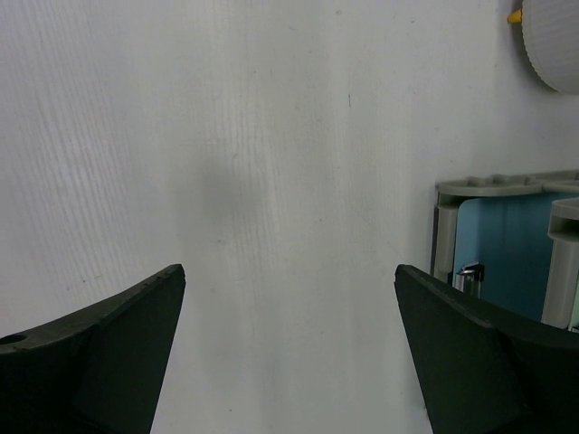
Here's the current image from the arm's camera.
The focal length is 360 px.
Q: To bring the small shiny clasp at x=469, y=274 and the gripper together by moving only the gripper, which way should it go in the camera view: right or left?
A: right
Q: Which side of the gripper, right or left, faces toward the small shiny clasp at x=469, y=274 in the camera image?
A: right
